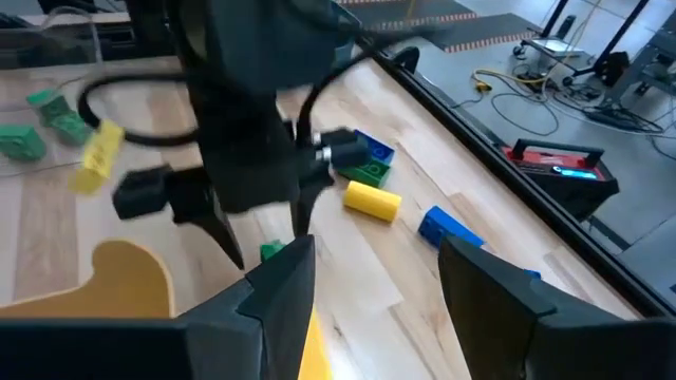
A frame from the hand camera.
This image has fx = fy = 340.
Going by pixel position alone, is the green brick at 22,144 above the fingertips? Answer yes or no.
Yes.
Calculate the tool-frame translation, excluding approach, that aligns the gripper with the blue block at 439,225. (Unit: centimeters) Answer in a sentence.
Aligning the claw with the blue block at 439,225 in the end effector's frame takes 9.3 cm to the right and 10.4 cm down.
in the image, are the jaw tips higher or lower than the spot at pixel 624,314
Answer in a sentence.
The jaw tips are higher in the image.
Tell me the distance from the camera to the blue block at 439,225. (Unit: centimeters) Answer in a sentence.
Judging by eye, the blue block at 439,225 is 36.2 cm from the camera.
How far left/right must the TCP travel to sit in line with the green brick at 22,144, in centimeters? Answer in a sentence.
To line the gripper up with the green brick at 22,144, it needs to move 34.9 cm to the left.
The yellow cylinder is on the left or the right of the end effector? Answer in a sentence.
Aligning the TCP with the yellow cylinder requires a shift to the right.
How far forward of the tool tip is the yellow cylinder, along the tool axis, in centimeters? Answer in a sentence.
Along the tool axis, the yellow cylinder sits beyond the tool tip by 25.7 cm.
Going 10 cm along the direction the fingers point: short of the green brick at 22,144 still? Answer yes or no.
Yes
